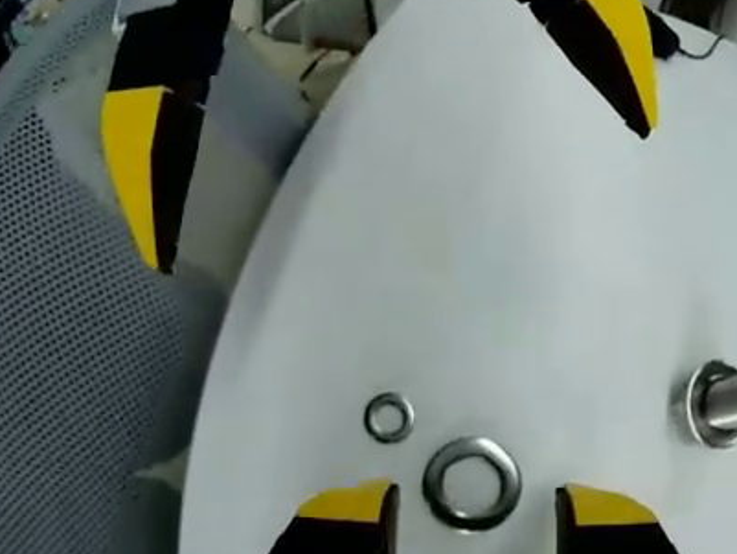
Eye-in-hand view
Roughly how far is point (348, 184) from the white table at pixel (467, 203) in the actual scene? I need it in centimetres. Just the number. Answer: 6.1
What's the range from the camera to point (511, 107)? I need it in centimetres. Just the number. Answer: 19.9
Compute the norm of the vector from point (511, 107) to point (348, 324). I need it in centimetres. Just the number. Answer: 15.1
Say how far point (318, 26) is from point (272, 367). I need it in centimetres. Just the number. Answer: 102.6
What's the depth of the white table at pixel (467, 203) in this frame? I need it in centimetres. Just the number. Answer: 17.5
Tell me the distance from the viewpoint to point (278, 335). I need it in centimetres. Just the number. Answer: 16.8
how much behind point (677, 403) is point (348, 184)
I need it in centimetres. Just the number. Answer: 8.4
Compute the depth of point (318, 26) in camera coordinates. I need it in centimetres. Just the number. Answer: 89.5
